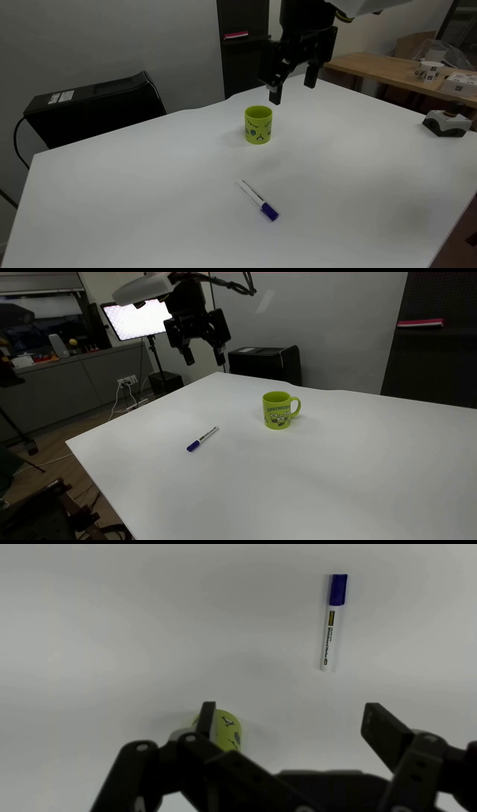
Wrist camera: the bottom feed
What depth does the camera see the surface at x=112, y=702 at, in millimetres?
438 mm, roughly.
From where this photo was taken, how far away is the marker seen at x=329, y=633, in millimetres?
Somewhere near 373 mm.
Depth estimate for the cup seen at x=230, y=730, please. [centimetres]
It's roughly 39.5 cm from the lens.
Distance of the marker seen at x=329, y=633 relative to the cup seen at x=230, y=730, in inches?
Just about 7.7 in.
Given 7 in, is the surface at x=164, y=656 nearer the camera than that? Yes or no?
no
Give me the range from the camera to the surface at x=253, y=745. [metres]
That's 0.461 m.
